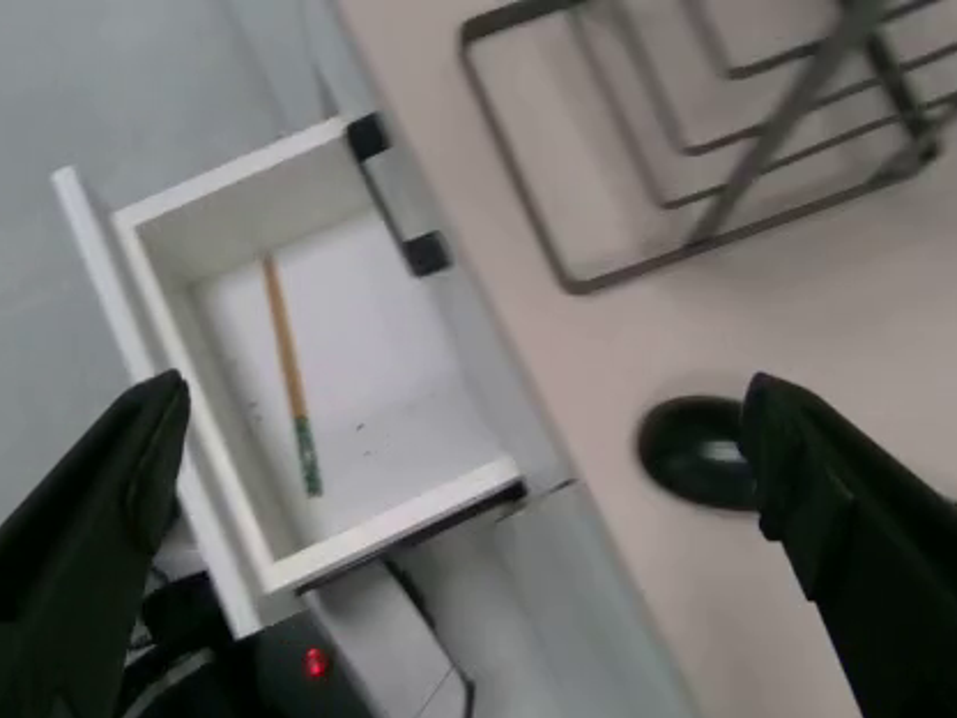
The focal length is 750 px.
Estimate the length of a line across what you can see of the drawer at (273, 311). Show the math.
Real span ≈ 32.8 cm
Edge pixels: (214, 171), (375, 550)
Apparent span = √((375 − 214)² + (550 − 171)²) = 412 px
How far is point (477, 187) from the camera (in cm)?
29.3
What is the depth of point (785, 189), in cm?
28.8
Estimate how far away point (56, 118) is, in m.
1.163
